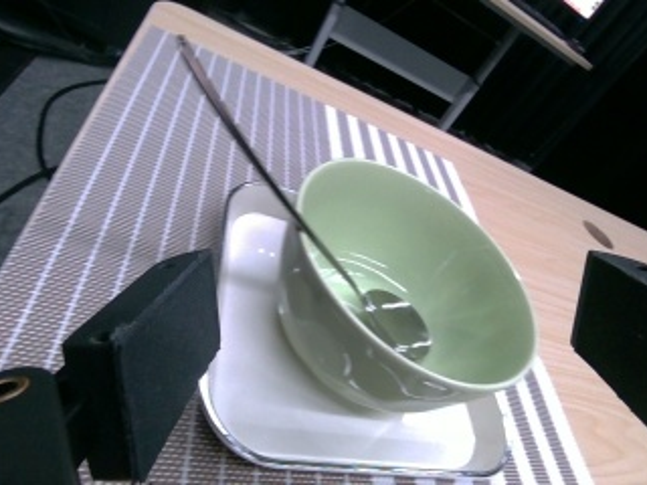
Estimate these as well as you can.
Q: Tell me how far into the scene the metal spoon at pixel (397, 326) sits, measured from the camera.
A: Somewhere near 21.9 centimetres.
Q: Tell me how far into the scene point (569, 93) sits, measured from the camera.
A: Somewhere near 236.2 centimetres.
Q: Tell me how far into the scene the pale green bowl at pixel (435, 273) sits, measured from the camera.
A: Somewhere near 24.1 centimetres.
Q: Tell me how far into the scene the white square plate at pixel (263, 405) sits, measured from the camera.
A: Somewhere near 18.2 centimetres.
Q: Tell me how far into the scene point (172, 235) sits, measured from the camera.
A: Somewhere near 22.2 centimetres.
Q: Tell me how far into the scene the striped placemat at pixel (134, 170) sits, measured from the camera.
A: Somewhere near 24.1 centimetres.
